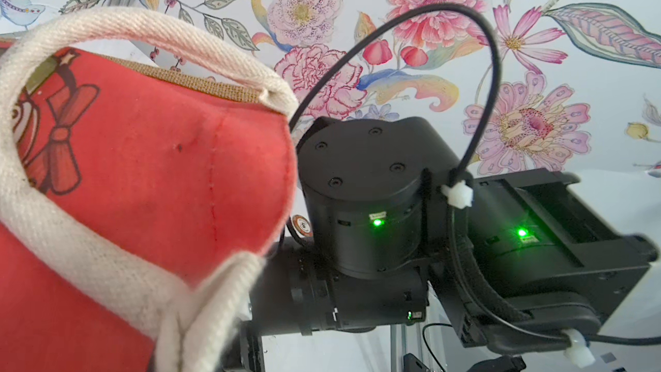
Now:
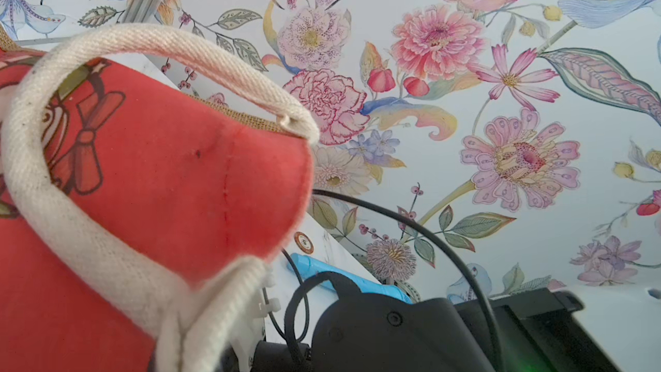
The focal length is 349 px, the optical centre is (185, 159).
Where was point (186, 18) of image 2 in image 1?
[172, 0]
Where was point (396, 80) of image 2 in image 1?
[393, 51]
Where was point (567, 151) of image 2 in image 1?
[576, 115]
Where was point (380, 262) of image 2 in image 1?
hidden
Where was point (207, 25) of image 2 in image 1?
[193, 6]
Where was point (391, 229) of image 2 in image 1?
hidden
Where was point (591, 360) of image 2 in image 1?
moved
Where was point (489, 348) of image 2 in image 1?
moved
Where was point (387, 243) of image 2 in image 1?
hidden
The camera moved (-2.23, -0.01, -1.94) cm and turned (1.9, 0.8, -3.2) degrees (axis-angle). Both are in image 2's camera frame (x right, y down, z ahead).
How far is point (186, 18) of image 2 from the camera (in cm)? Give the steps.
Same point in image 1: (172, 0)
Lens distortion: small, but non-square pixels can throw off triangulation
Estimated depth ≈ 73.5 cm
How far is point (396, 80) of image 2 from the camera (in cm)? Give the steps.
Same point in image 1: (393, 51)
Lens distortion: small, but non-square pixels can throw off triangulation
Estimated depth ≈ 59.2 cm
